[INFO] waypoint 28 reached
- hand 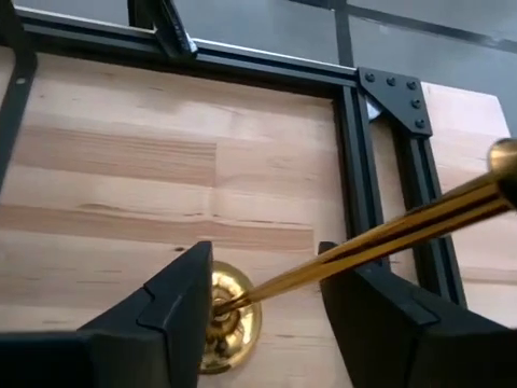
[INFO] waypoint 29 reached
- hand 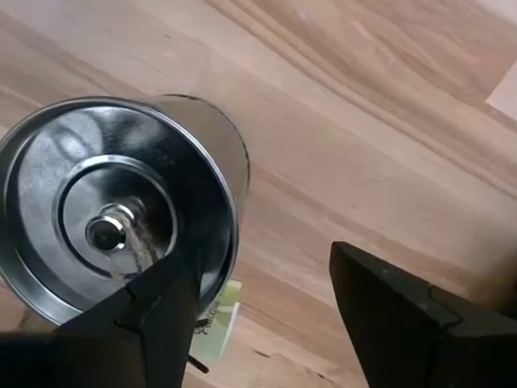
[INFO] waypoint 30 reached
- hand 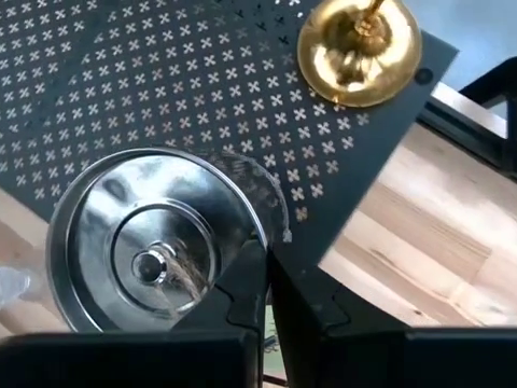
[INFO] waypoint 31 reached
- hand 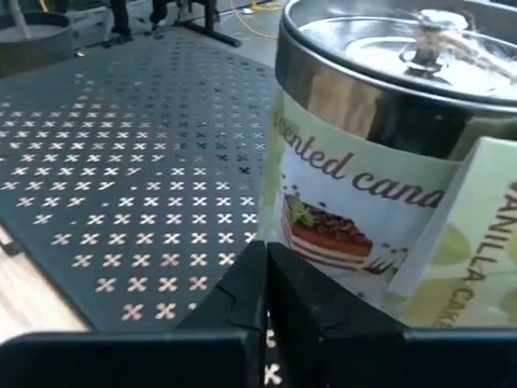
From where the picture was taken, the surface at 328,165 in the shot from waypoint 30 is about 20.2 centimetres away.
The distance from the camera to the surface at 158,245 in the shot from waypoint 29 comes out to 10.7 centimetres.
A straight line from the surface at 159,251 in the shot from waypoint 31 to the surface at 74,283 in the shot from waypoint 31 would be 3.3 centimetres long.
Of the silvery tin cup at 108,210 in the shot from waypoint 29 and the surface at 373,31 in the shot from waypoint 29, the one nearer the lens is the silvery tin cup at 108,210 in the shot from waypoint 29.
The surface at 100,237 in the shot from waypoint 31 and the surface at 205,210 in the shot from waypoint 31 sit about 4.7 centimetres from each other.
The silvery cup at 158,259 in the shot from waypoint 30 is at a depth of 11.9 centimetres.
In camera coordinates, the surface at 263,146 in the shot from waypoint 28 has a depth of 28.0 centimetres.
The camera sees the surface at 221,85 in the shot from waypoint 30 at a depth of 21.0 centimetres.
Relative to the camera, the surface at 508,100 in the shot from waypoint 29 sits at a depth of 16.9 centimetres.
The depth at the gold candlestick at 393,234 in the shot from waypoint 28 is 7.1 centimetres.
